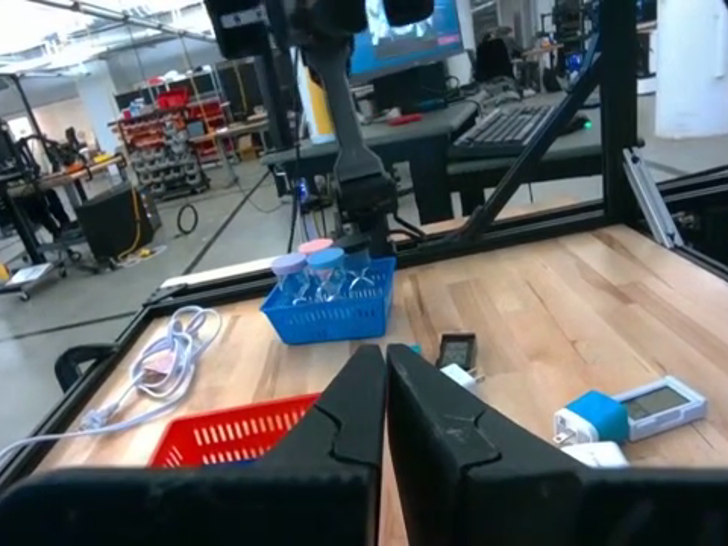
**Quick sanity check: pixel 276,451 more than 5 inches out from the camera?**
No.

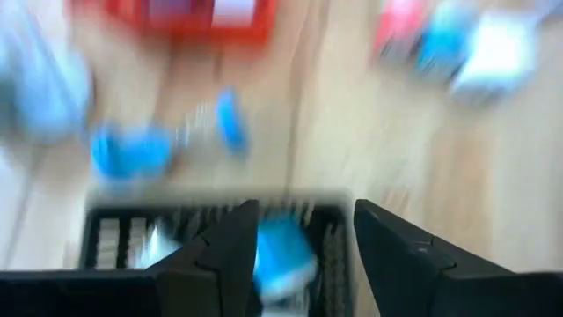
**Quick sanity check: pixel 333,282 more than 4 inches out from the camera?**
Yes.

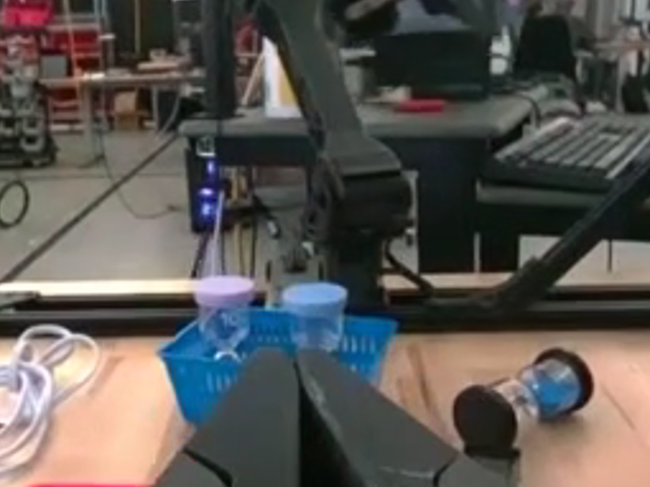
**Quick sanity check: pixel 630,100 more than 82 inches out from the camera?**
Yes.

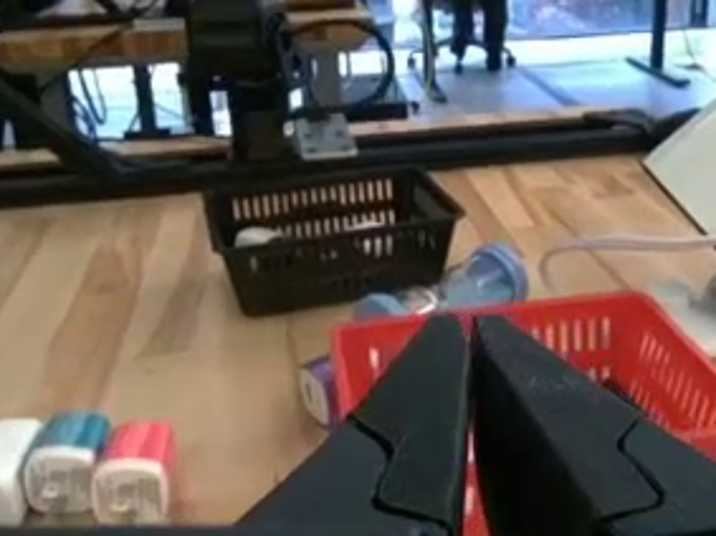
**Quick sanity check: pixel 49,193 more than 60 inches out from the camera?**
No.

